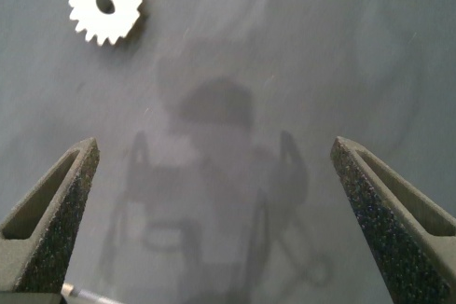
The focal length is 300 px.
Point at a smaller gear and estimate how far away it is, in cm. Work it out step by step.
Pixel: (104, 11)
Opposite edges: (71, 19), (137, 19)
Apparent span = 137 - 71 = 66 px
Actual span ~ 4.1 cm
Depth = focal length * actual span / apparent span = 300 * 4.1 / 66 = 18.6 cm
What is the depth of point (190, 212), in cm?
23.2
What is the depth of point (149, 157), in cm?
22.6
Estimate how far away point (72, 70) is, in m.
0.216
